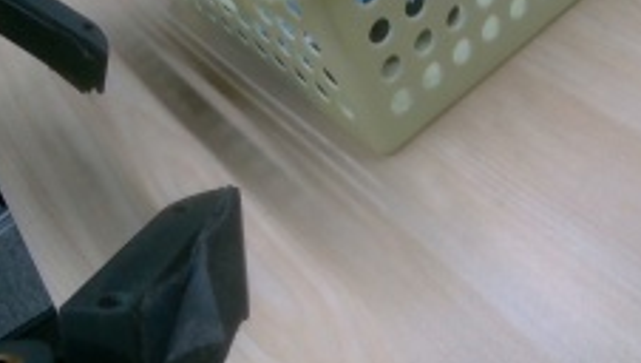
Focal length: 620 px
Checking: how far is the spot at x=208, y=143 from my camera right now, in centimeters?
about 26.9 centimeters
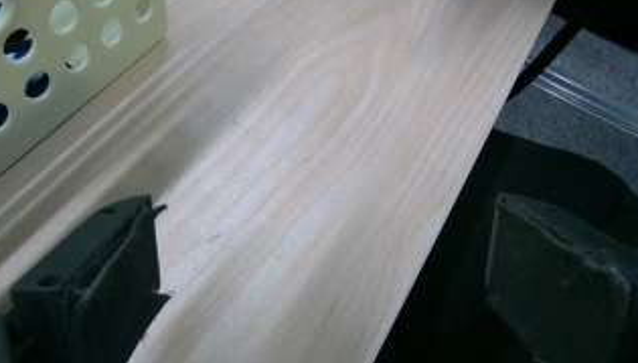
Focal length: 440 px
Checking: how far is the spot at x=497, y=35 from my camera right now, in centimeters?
about 21.0 centimeters
